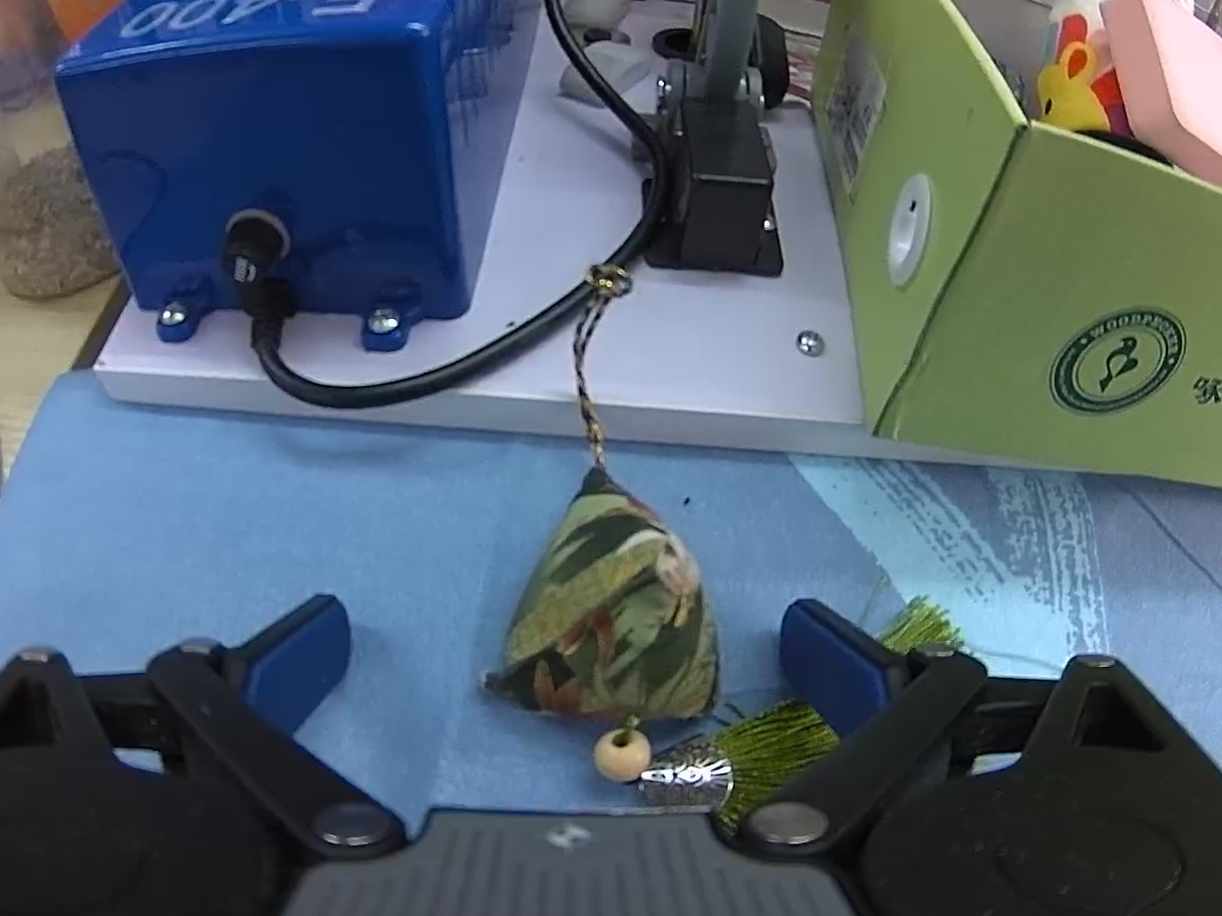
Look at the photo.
is the camouflage-patterned sachet at 612,622 too wide for a gripper opening of 0.08m?

No.

Against the blue cloth at 203,462, is the camouflage-patterned sachet at 612,622 nearer to or farther from the camera? Reply closer or farther.

Closer.

Which lateral direction should the green box at 1051,283 be displaced in so that it is horizontally centred in the frame, the camera remaining stationary?

Left.

In the camera view, which way is the camouflage-patterned sachet at 612,622 from the blue cloth at 203,462: left or right?

Right.

Assuming the green box at 1051,283 stays put, should the camouflage-patterned sachet at 612,622 be carried down or up in the picture to reach it?

Up.

Relative to where the green box at 1051,283 is, is the blue cloth at 203,462 farther from the lens or closer to it?

Farther.

